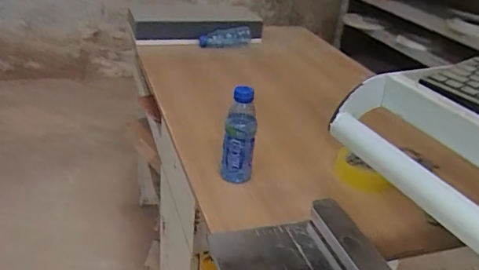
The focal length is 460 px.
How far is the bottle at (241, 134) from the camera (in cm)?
99.7
